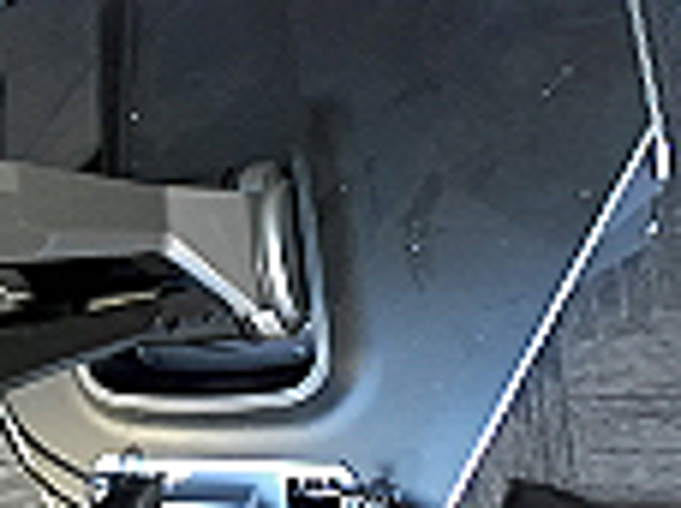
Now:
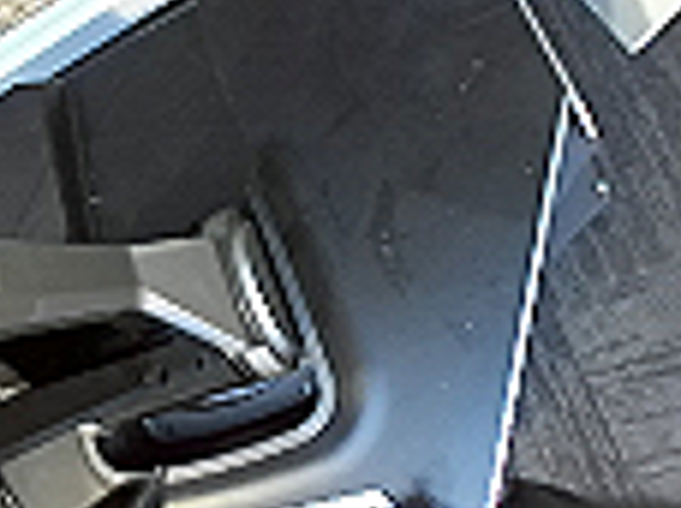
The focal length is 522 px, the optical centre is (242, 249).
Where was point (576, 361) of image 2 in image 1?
[565, 384]
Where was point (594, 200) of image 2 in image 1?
[637, 238]
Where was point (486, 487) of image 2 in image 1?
[450, 487]
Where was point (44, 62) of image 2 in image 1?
out of view
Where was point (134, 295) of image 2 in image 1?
[160, 240]
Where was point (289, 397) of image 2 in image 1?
[283, 356]
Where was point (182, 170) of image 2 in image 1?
[227, 105]
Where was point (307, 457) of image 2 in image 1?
[286, 419]
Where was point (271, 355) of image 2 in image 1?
[277, 320]
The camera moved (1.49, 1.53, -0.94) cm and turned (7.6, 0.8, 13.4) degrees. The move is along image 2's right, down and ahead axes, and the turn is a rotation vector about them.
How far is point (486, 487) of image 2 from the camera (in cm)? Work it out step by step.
Same point in image 1: (450, 487)
Lens distortion: small
Without the rotation = (450, 487) rotated by (-7.6, -0.8, -13.4) degrees = (516, 515)
Disparity in x = 516 - 486 = 30 px
Pixels from centre = 516 - 242 = 274 px
Depth = (focal length × move right - pixels from centre × move ahead) / disparity = (522 × 1.49 - 274 × (-0.94)) / 30 = (777.78 - (-257.56)) / 30 = 1035.34 / 30 = 34.5 cm
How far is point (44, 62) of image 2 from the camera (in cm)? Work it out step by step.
Same point in image 1: out of view, so can't triangulate
Depth by eye ≈ 81.6 cm
